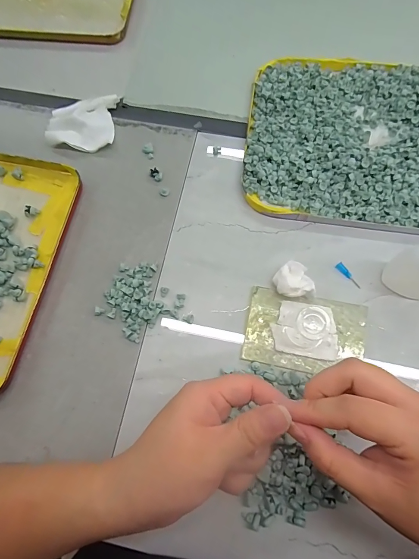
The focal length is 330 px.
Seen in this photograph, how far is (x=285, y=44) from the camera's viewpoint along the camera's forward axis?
0.500 meters

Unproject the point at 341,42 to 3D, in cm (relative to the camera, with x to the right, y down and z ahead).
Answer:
(20.3, -36.4, 50.4)

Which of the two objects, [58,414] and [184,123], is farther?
[184,123]

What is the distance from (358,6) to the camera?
1.582 feet

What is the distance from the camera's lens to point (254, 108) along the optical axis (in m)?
0.370

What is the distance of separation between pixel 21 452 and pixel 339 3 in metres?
0.685

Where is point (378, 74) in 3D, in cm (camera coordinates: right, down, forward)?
(19.1, -23.2, 37.0)

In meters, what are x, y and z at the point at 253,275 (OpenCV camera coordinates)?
(0.043, -0.004, 0.322)

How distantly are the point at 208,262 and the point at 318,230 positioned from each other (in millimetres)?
117

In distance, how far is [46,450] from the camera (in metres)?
0.280

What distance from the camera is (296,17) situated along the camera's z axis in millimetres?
486

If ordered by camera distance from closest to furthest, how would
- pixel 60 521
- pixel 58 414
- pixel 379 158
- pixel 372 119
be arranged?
pixel 60 521
pixel 58 414
pixel 379 158
pixel 372 119

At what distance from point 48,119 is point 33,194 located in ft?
0.342

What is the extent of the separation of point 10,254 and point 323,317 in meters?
0.304

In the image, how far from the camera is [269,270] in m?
0.321

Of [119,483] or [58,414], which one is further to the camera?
[58,414]

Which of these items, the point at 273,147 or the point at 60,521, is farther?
the point at 273,147

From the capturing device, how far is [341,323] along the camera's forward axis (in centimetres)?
30.0

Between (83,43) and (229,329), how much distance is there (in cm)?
40.0

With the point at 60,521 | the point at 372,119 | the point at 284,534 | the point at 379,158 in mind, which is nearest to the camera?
the point at 60,521

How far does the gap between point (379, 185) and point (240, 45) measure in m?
0.317

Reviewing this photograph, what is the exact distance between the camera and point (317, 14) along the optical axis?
48.7cm

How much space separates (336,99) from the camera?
36.5cm
